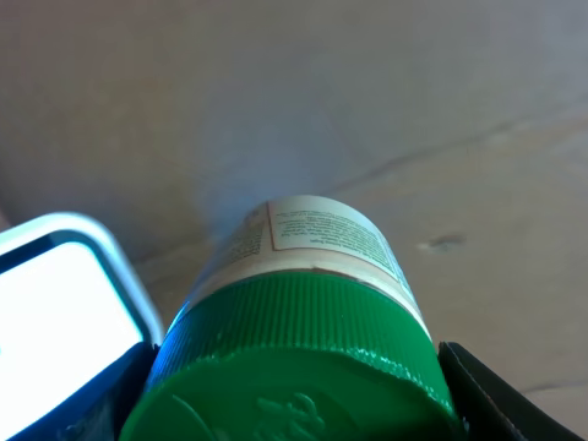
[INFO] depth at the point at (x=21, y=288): 15.3 centimetres.
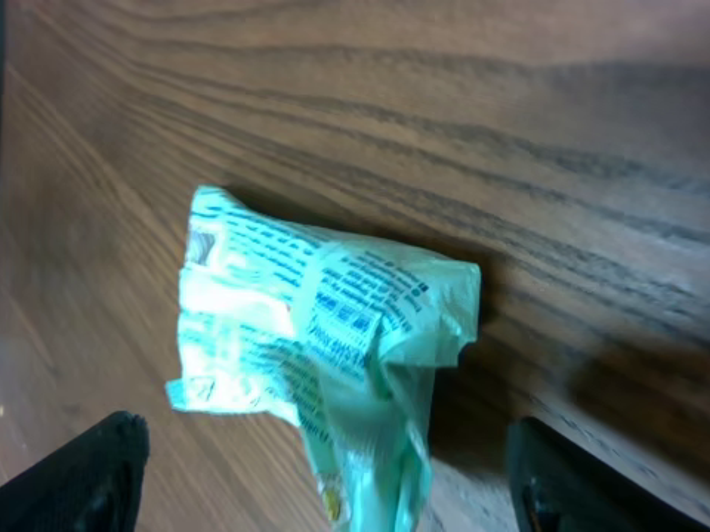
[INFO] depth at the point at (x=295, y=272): 10.6 centimetres.
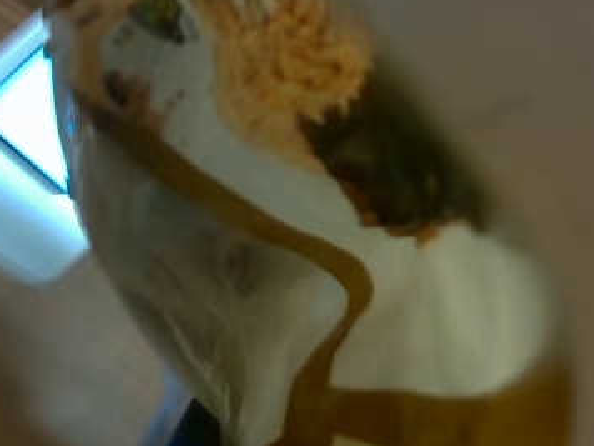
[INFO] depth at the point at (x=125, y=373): 30.8 centimetres.
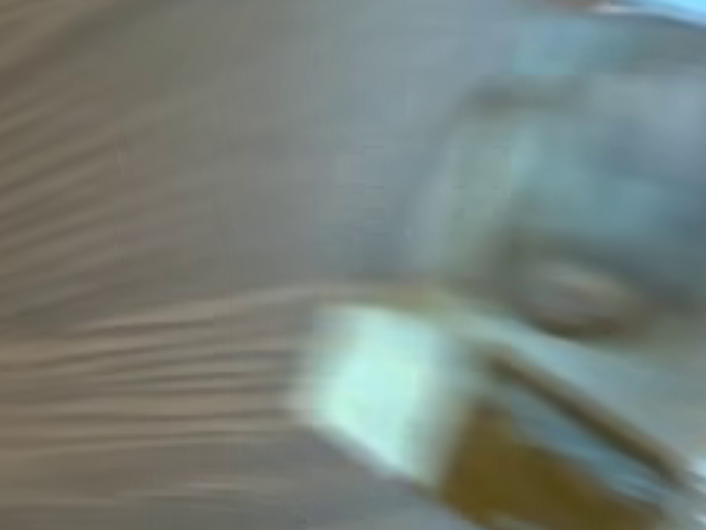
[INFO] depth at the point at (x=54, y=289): 38.2 centimetres.
